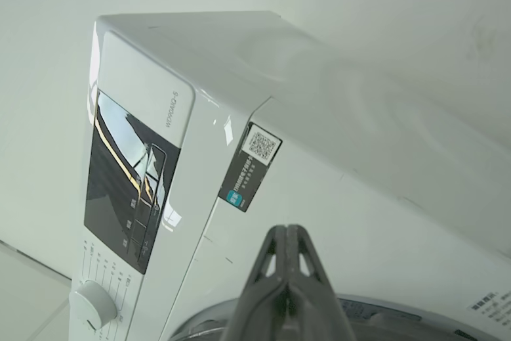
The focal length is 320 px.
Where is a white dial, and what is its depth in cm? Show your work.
Position in the image: (92, 306)
Endpoints: (77, 287), (107, 322)
Size in pixels = √((107 - 77)² + (322 - 287)²) = 46 px
Physical size ≈ 5.3 cm
Depth = focal length × physical size / size in pixels = 320 × 5.3 / 46 = 36.9 cm
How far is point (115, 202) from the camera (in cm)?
31.7
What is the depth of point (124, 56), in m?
0.246
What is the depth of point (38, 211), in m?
1.418
